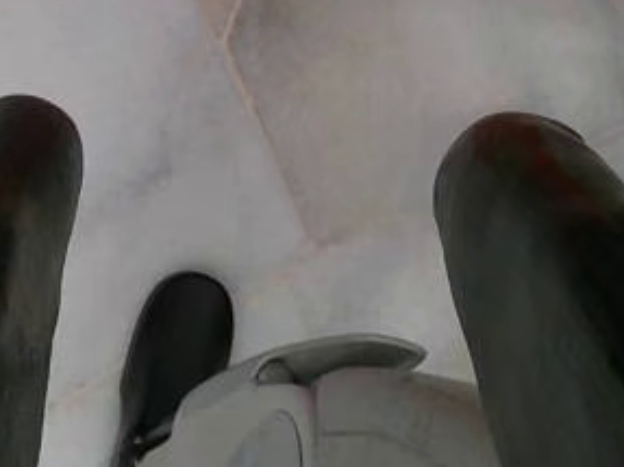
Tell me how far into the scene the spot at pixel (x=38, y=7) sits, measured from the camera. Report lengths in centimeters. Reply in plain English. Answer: Measured from the camera, the spot at pixel (x=38, y=7) is 62.6 cm away.
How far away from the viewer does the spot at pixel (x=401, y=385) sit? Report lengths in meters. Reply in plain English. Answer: The spot at pixel (x=401, y=385) has a depth from the camera of 0.276 m.
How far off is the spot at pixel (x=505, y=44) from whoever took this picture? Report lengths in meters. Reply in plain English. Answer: The spot at pixel (x=505, y=44) is at a depth of 0.721 m.
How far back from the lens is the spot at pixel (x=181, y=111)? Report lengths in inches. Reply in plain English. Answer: Along the camera's viewing axis, the spot at pixel (x=181, y=111) is 25.7 in out.
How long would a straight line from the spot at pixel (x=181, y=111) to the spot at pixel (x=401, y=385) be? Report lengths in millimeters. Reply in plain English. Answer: The 3D distance between the spot at pixel (x=181, y=111) and the spot at pixel (x=401, y=385) comes to 420 mm.
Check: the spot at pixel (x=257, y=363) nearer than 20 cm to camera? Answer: No.
